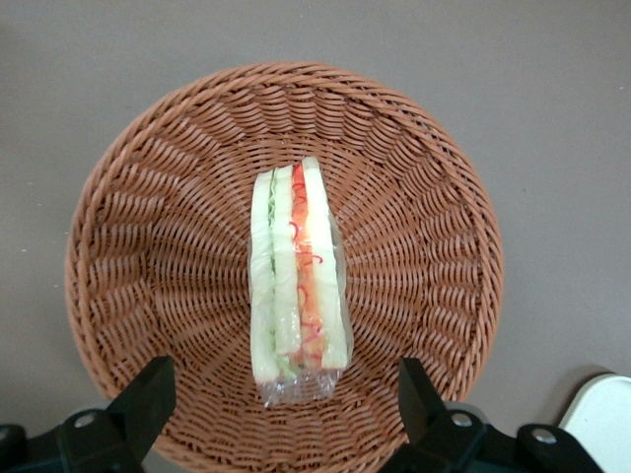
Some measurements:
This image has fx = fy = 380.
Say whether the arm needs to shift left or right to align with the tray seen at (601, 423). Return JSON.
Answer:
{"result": "right"}
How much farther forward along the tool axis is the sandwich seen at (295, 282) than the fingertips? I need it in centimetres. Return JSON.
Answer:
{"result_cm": 3.8}
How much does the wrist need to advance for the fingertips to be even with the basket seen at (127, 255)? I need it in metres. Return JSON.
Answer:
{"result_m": 0.120}
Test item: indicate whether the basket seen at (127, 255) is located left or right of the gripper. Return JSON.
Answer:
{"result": "left"}
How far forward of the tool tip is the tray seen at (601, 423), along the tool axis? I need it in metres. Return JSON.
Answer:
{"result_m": 0.148}
